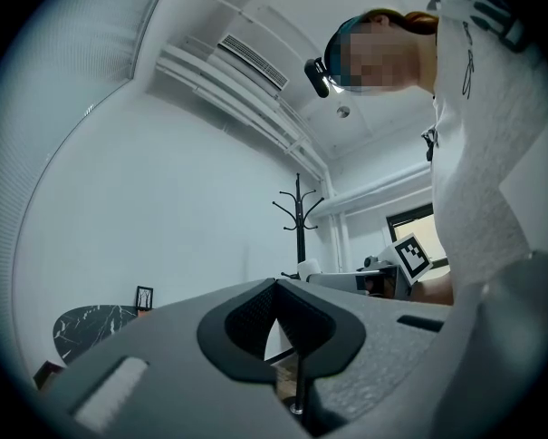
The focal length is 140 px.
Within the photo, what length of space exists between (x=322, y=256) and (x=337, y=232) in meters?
0.507

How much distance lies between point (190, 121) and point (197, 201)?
1.027m

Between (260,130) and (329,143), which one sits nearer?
(260,130)

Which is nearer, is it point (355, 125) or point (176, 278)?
point (176, 278)

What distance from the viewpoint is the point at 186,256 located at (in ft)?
3.146

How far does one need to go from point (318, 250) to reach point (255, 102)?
91.40 inches

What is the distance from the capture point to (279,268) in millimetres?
1543

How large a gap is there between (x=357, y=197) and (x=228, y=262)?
1.823 meters

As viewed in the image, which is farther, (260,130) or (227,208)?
(260,130)

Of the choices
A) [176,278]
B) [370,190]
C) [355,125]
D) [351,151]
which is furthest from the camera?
[351,151]

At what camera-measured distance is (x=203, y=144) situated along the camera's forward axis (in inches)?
51.82

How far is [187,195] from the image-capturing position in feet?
3.567

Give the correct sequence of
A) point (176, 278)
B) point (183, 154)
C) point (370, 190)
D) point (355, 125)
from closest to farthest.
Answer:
point (176, 278)
point (183, 154)
point (370, 190)
point (355, 125)

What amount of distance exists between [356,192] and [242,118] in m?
1.830

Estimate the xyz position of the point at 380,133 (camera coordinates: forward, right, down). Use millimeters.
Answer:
(1917, 2034, -1631)

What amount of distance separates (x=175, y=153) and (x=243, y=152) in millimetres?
861

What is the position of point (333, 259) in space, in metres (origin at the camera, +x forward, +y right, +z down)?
(1.932, 0.903, 0.619)

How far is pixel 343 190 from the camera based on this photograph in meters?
2.165

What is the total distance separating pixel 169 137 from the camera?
1.062m

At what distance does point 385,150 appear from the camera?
1.837m

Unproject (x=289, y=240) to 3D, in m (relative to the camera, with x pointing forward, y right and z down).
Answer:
(1.803, 0.204, 0.286)

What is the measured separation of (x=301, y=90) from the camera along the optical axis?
160.1cm

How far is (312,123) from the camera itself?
2.080m
